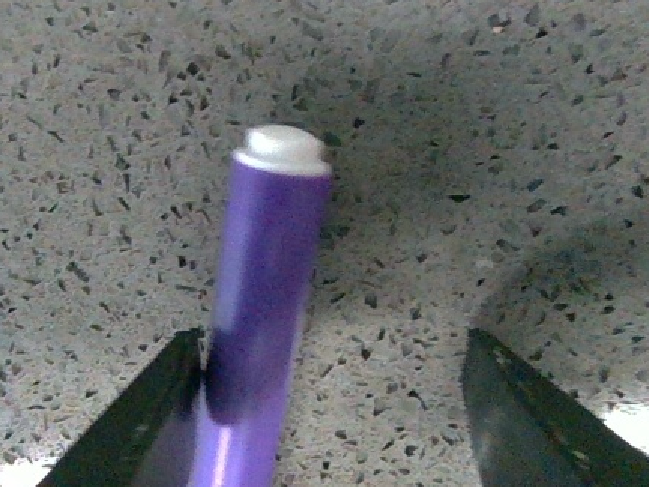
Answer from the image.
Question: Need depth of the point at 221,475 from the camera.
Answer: About 4.0 in.

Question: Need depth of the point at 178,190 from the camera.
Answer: About 4.0 in.

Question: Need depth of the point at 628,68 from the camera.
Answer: About 3.6 in.

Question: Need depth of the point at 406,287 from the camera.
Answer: About 4.0 in.

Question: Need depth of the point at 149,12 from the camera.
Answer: About 3.8 in.

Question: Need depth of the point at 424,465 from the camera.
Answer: About 4.3 in.

